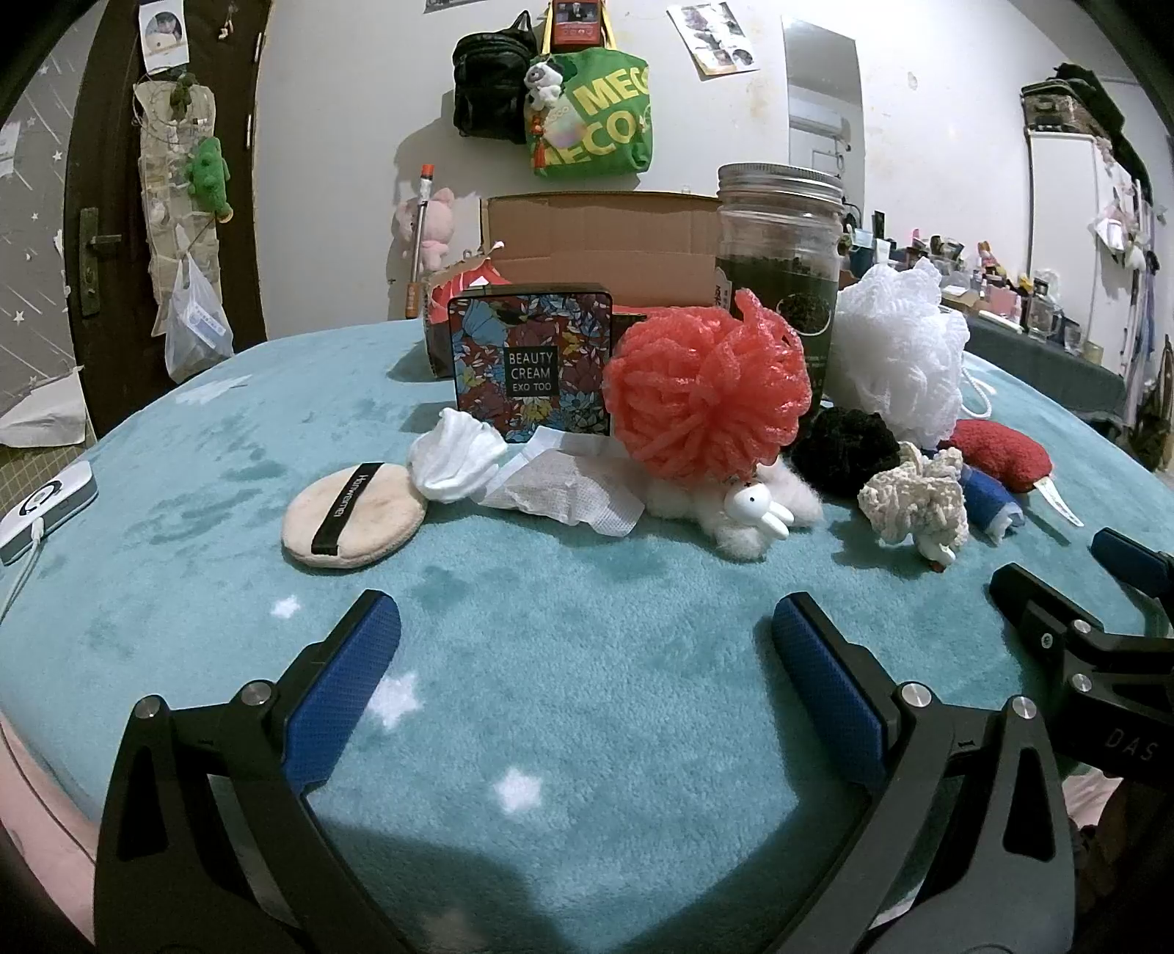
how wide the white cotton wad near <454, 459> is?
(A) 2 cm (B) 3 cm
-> (B) 3 cm
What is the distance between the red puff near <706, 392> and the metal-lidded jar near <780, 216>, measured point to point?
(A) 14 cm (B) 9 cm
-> (B) 9 cm
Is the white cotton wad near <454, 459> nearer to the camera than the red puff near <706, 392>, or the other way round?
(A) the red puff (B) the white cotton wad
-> (A) the red puff
